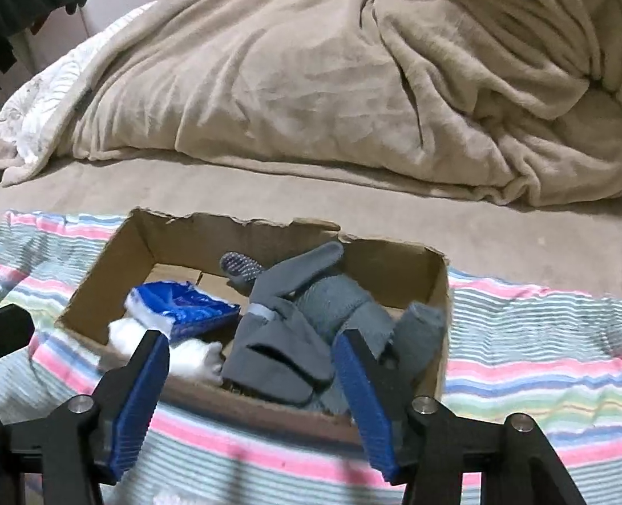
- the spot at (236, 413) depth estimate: 8.5 in
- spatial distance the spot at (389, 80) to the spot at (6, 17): 62.6 in
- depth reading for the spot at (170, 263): 12.1 in
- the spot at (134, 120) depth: 17.8 in
